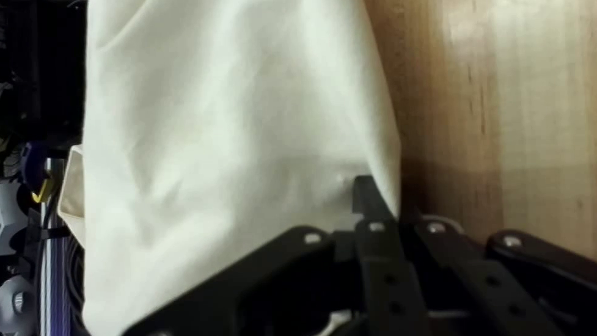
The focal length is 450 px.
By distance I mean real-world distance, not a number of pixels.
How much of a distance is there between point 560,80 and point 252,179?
0.109 meters

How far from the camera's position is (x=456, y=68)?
6.32 inches

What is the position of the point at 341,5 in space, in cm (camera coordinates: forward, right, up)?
(15.4, 1.5, 5.7)

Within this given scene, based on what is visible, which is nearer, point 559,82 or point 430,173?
point 559,82

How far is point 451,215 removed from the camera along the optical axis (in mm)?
161

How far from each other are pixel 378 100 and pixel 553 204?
0.209ft

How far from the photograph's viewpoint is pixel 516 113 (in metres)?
0.148

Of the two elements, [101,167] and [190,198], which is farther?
[101,167]

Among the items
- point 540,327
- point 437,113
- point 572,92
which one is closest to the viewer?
point 540,327

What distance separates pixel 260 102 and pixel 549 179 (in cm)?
10.3

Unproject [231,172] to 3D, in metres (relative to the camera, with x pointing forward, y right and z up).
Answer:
(0.172, -0.026, -0.002)

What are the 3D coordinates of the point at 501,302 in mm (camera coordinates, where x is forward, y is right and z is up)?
(90, 41, -27)

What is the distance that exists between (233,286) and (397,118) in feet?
0.339

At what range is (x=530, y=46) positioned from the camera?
0.145 metres

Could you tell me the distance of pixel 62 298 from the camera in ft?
1.898

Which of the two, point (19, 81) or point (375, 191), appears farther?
point (19, 81)

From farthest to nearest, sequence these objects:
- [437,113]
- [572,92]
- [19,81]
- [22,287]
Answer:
[19,81]
[22,287]
[437,113]
[572,92]

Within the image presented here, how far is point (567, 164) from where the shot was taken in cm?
13.8

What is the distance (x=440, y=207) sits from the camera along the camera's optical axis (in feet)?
0.536

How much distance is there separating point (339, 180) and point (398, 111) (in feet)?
0.120

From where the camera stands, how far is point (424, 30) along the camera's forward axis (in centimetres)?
16.8

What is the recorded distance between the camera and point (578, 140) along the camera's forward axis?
0.136 meters
